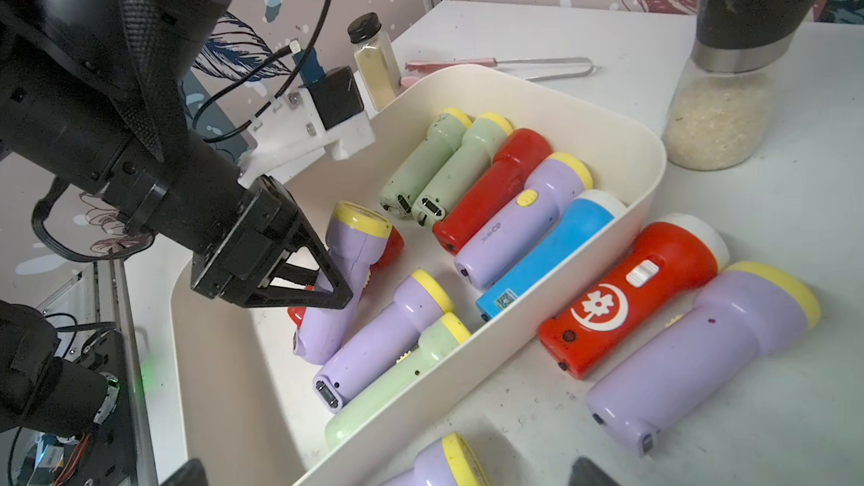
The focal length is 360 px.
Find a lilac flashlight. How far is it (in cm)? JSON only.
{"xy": [421, 300], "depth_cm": 26.7}
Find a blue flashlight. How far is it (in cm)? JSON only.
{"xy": [596, 207], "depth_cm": 25.0}
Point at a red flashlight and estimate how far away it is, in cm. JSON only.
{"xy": [677, 256], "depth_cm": 22.0}
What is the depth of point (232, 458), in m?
0.251
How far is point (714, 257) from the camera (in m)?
0.216
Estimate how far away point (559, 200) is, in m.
0.280
